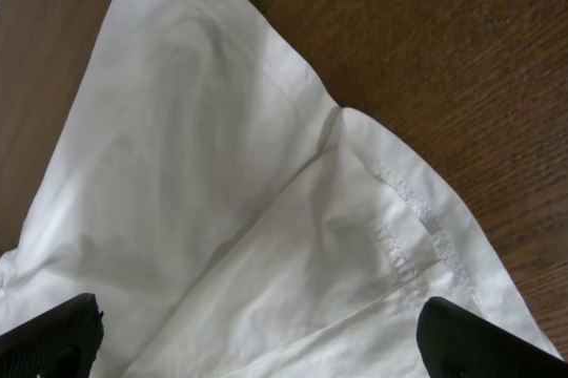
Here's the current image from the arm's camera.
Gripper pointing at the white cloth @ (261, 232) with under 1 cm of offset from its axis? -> No
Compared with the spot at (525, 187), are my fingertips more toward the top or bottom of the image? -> Bottom
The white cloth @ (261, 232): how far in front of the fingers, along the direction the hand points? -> 9.8 cm
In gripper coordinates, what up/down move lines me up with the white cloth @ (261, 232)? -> Down 3.5 cm
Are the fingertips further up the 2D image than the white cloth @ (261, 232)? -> No
